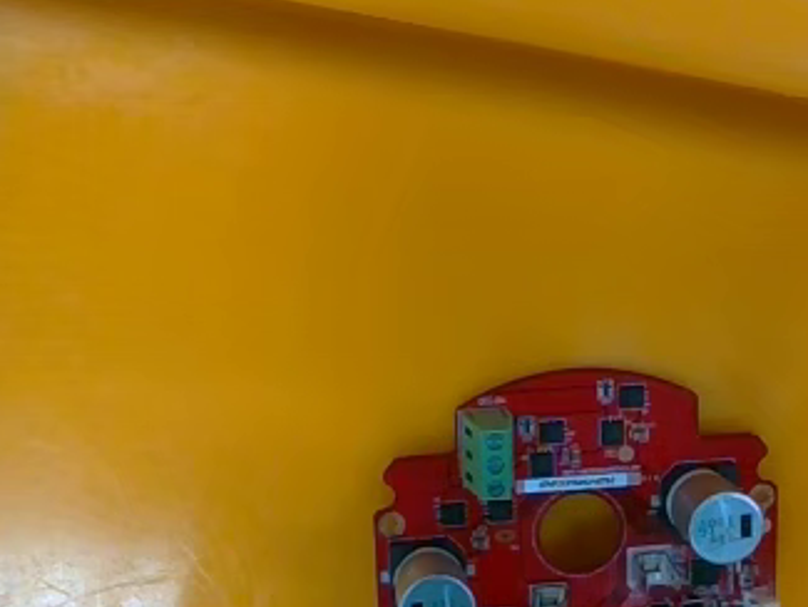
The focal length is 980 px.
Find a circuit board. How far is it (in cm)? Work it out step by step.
Pixel: (575, 553)
Edge pixels: (376, 565), (774, 556)
Span in pixels = sqrt((774 - 376)^2 + (565 - 556)^2) = 398 px
True span: about 9.2 cm
Distance = focal length * true span / span in pixels = 980 * 9.2 / 398 = 22.7 cm
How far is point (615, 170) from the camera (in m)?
0.20
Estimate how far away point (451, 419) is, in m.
0.22
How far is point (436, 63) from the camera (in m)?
0.19
